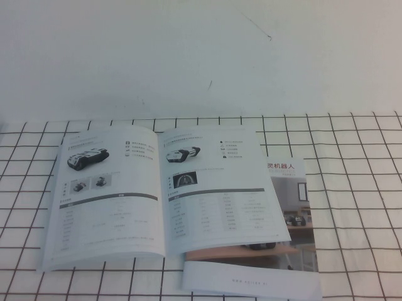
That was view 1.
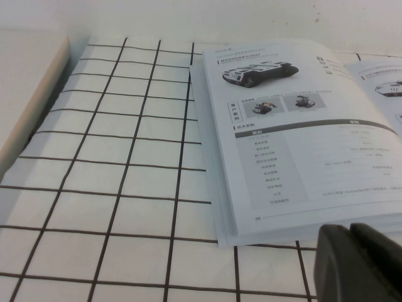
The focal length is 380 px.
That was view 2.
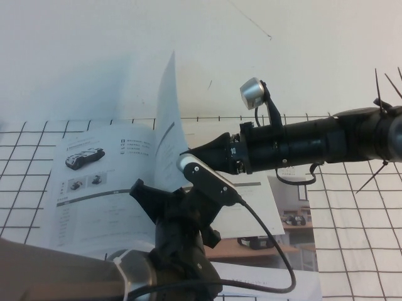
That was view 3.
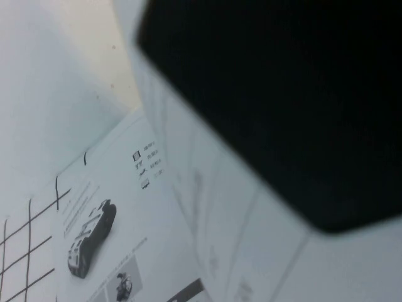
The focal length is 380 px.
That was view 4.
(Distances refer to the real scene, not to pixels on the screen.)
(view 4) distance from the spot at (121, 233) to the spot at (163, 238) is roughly 5 centimeters
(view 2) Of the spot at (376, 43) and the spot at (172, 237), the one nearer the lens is the spot at (172, 237).
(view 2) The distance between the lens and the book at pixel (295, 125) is 38 centimeters.
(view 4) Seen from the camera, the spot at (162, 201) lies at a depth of 29 centimeters.
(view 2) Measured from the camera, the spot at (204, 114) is 43 centimeters away.
